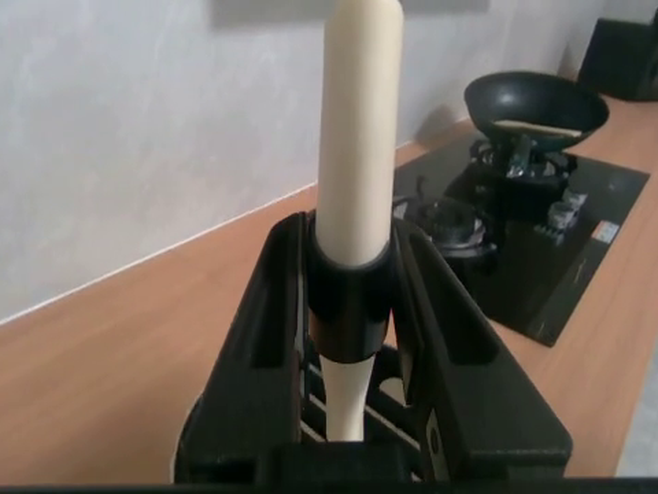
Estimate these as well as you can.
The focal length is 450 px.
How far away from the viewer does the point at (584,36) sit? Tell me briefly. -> 1.679 meters from the camera.
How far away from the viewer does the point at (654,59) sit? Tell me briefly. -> 1.382 meters from the camera.
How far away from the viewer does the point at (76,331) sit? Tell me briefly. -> 0.500 meters from the camera.
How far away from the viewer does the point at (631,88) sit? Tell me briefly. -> 1.435 meters from the camera.
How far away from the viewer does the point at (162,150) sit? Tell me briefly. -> 0.601 meters from the camera.
